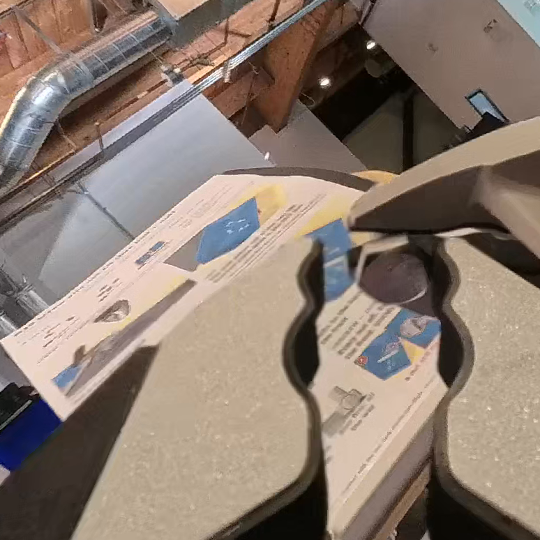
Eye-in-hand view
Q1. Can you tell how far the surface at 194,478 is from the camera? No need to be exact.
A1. 7 centimeters

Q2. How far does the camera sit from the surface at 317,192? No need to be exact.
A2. 50 centimeters

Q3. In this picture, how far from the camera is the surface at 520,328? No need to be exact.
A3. 9 centimeters

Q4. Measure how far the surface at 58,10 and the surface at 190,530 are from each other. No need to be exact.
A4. 463 centimeters

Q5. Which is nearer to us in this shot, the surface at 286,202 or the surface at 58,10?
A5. the surface at 286,202

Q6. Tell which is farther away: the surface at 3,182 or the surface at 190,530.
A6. the surface at 3,182

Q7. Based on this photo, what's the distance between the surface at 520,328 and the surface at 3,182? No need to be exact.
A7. 391 centimeters

